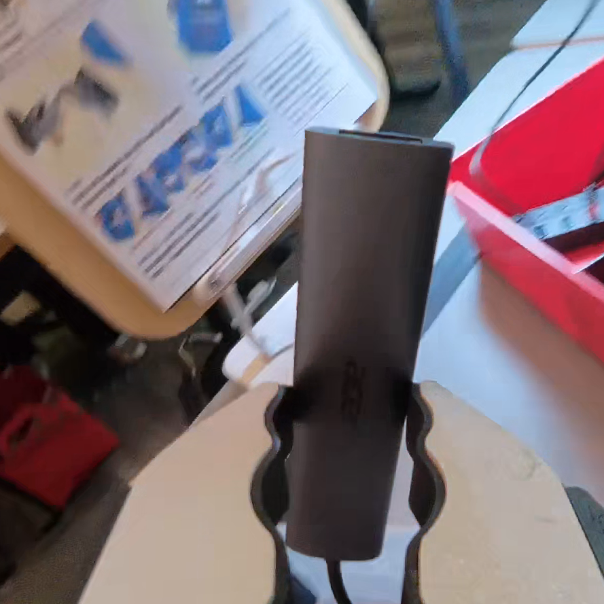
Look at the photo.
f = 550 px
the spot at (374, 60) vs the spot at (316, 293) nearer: The spot at (316, 293).
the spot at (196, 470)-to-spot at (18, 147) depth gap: 35 centimetres.
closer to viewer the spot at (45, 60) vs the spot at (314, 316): The spot at (314, 316).
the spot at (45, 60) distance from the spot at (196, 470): 44 centimetres.
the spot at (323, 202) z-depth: 12 centimetres.
